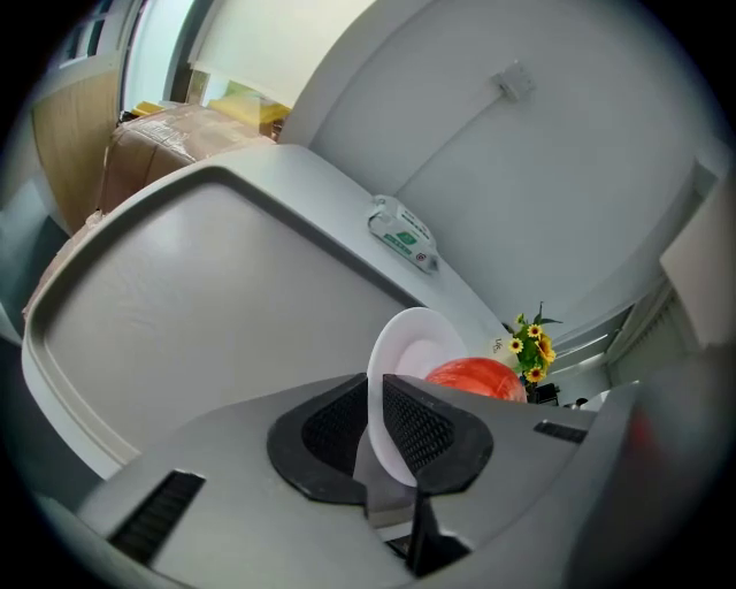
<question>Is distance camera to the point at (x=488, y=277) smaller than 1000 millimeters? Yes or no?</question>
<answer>Yes.</answer>
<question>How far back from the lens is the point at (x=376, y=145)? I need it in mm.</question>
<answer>389 millimeters.</answer>
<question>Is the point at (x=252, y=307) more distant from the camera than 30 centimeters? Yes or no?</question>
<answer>No.</answer>
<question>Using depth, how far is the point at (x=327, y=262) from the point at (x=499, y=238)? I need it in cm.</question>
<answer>66.3 centimeters.</answer>
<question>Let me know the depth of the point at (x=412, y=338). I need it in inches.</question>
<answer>5.6 inches.</answer>
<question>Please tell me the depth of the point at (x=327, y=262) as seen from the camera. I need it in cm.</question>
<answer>19.9 centimeters.</answer>
